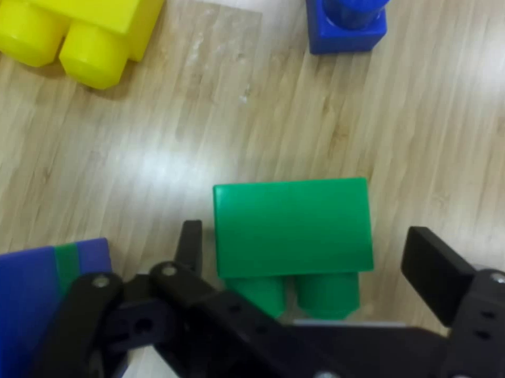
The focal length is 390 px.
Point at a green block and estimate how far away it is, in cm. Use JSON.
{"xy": [293, 229], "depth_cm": 15.1}
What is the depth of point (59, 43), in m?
0.18
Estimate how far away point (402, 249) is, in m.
0.19
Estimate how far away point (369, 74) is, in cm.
19.3
